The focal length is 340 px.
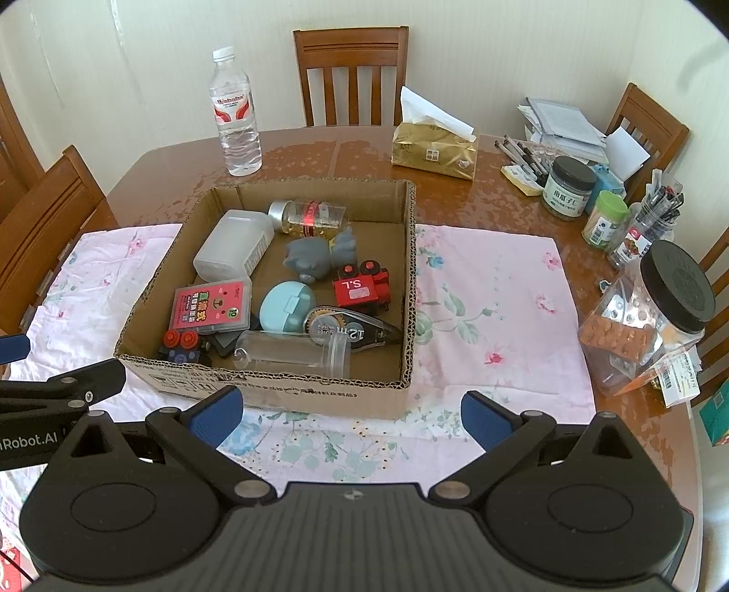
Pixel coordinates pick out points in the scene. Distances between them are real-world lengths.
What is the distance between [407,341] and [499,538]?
0.661ft

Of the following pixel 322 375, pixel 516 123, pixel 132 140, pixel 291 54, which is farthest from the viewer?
pixel 132 140

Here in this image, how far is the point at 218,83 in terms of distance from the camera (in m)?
0.381

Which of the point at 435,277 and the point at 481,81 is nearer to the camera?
the point at 435,277

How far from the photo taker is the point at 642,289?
0.687 ft

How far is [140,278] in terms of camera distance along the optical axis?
1.273 ft

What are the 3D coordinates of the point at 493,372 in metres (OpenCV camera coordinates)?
(0.134, 0.058, 0.301)

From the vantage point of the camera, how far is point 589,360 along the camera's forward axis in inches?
11.54

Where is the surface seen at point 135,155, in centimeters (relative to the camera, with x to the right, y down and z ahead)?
(-105.4, -75.9, 126.1)

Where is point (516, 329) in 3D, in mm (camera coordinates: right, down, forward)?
(172, 18, 327)

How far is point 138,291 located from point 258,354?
0.800ft

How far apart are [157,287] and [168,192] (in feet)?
1.020

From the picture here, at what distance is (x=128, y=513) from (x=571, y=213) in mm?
546

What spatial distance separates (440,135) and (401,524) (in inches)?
20.50

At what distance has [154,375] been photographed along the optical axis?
10.16 inches

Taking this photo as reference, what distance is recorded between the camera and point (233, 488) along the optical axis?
5.5cm

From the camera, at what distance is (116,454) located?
5.7cm

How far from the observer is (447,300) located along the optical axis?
1.152 ft

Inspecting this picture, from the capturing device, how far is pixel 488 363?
30.7 centimetres

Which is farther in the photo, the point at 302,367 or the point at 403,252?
the point at 403,252

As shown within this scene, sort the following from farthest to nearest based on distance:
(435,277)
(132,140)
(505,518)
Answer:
(132,140)
(435,277)
(505,518)

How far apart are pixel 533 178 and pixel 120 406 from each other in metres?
0.656
